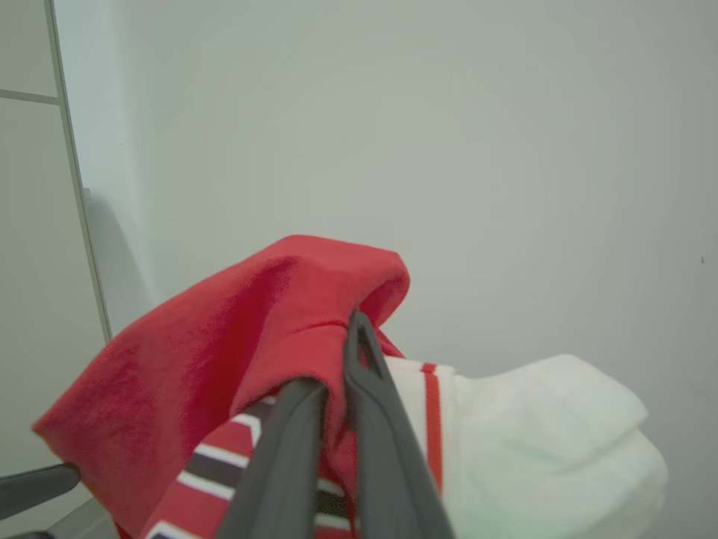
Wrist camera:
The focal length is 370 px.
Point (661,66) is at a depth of 0.410 metres.
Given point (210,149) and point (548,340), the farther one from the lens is point (210,149).
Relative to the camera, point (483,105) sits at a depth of 0.508 metres.
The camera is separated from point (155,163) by 0.778 metres.
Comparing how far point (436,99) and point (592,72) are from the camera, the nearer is point (592,72).
